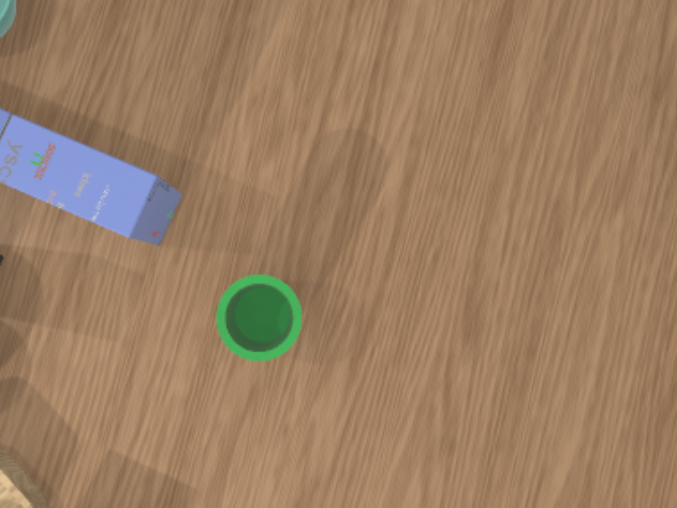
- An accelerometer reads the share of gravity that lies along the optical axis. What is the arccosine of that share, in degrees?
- 4 deg.
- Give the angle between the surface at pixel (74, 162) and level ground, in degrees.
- 0 deg.
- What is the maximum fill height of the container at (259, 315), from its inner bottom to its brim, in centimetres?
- 3.3cm.
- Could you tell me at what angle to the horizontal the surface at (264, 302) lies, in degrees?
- 0 deg.
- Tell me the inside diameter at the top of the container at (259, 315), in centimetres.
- 3.8cm.
